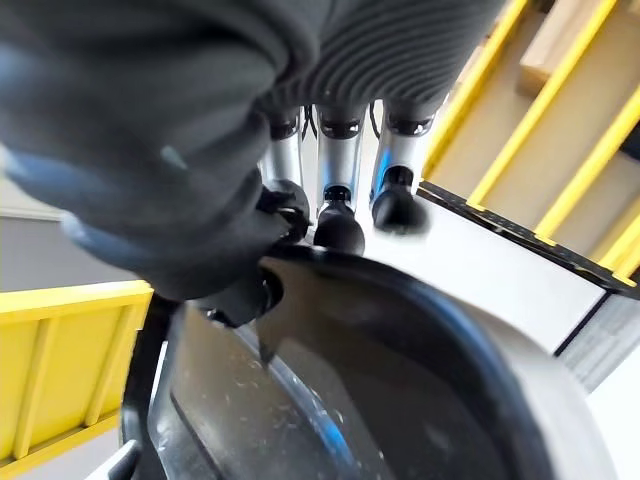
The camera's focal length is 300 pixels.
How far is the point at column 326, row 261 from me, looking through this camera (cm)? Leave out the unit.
6.7
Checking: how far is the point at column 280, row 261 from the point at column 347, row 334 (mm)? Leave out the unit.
27
